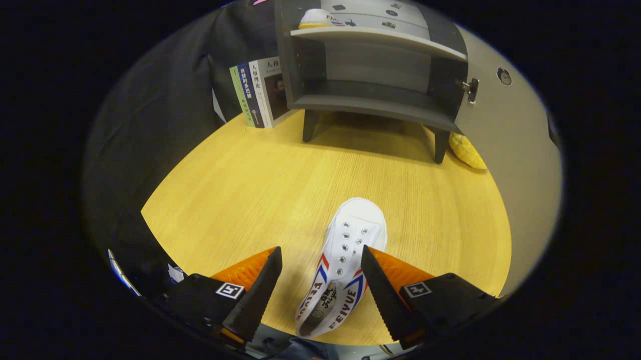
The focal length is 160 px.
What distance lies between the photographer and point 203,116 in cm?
58.6

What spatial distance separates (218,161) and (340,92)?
348mm

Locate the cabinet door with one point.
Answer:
(506, 150)

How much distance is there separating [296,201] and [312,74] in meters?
0.334

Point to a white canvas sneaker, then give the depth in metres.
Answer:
(345, 255), 0.161 metres

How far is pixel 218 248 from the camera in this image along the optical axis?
20.4cm

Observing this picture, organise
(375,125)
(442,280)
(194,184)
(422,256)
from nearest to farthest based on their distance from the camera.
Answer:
(442,280) < (422,256) < (194,184) < (375,125)

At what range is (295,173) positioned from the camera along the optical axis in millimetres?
293

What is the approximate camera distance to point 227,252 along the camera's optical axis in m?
0.200

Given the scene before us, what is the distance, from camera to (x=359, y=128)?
1.261 ft

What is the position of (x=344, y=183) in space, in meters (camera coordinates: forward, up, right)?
(0.270, 0.006, 0.032)

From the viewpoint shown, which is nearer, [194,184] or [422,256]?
[422,256]

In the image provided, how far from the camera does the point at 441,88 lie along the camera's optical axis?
0.248 m

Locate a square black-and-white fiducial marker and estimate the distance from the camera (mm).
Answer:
(230, 290), 61 mm

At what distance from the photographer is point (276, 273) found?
0.123 m

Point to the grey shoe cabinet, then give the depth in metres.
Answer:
[370, 95], 0.294 metres

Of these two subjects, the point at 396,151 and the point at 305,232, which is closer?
the point at 305,232

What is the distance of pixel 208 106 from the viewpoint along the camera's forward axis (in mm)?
577

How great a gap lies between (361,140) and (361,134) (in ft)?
0.095

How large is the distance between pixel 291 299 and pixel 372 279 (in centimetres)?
12.3

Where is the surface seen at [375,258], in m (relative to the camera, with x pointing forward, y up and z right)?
(0.118, -0.068, 0.041)
